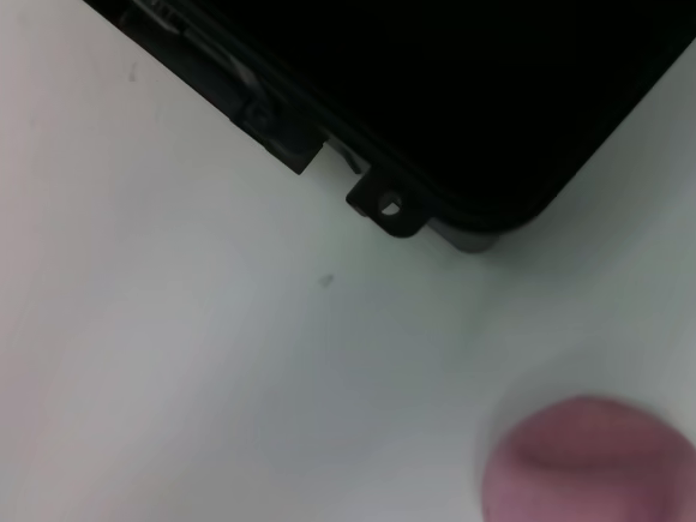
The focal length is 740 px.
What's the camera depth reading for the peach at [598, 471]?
about 23.9 cm
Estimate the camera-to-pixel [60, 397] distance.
about 29.5 cm
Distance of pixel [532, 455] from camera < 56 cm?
yes
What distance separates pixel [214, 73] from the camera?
about 27.1 cm
